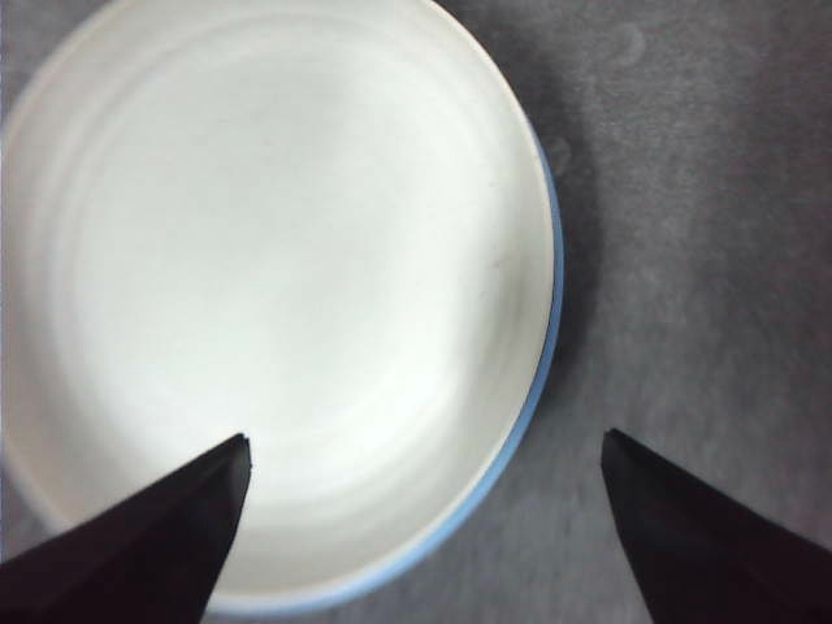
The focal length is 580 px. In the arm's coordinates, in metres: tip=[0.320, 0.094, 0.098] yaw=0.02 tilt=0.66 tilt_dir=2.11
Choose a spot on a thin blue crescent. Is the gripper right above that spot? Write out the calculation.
Thin blue crescent: at (554, 260)
Going straight down, the gripper lands at: (489, 443)
Offset right in the picture: about 0.021 m
Offset up in the picture: about 0.052 m
Picture right, in the arm's axes = (cos(yaw), sin(yaw)) = (cos(0.02), sin(0.02)) = (1.000, 0.020)
Picture up, in the arm's axes = (-sin(yaw), cos(yaw)) = (-0.020, 1.000)
Move = offset right * picture right + offset up * picture up = 0.021 * (1.000, 0.020) + 0.052 * (-0.020, 1.000) = (0.020, 0.052) m
Goal = tip + move = (0.320, 0.094) + (0.020, 0.052) = (0.340, 0.146) m
Length of the move = sqrt(0.020^2 + 0.052^2) = 0.056 m
Lined up (within 0.02 m)? 0.056 >= 0.02, so no
